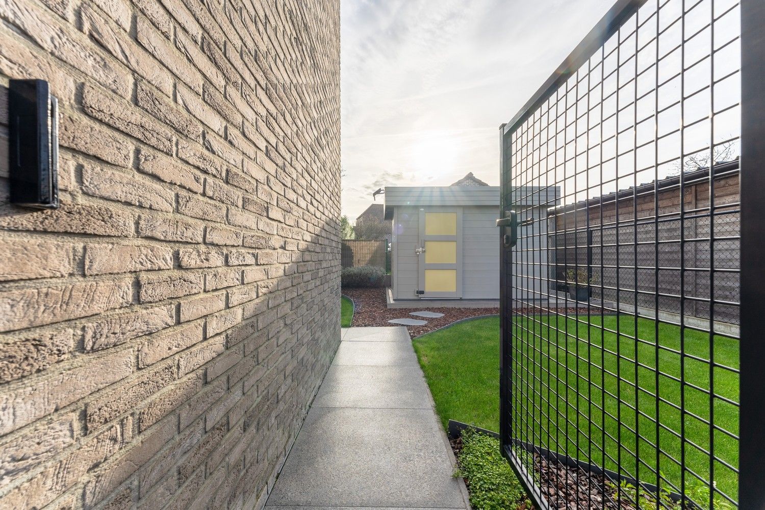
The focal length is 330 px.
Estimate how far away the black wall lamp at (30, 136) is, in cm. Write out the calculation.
Edge pixels: (33, 79), (33, 207)
Physical size ~ 22.8 cm
Size in the image = 207 - 79 = 128 px
Distance from the camera = focal length * physical size / size in the image = 330 * 22.8 / 128 = 58.8 cm
